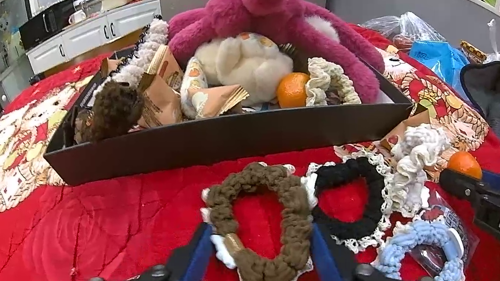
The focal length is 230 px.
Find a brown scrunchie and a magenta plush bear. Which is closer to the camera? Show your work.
Brown scrunchie: at (259, 272), depth ≈ 9.8 cm
Magenta plush bear: at (259, 2), depth ≈ 11.9 cm
Depths: 9.8 < 11.9
Closer: brown scrunchie
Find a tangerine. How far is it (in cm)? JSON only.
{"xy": [291, 94], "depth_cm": 16.4}
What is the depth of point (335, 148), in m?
0.173
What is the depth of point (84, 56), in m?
0.425
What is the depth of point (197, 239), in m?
0.098
